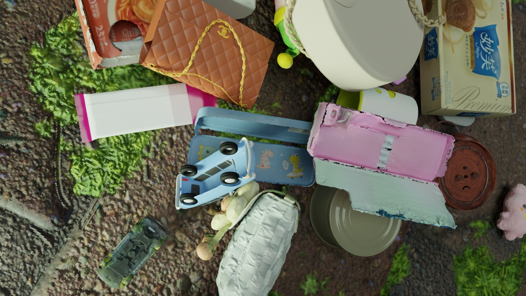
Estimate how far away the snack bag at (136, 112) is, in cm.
54.9
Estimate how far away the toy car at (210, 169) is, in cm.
51.3
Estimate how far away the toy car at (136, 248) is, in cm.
52.8
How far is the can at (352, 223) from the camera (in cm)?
60.0
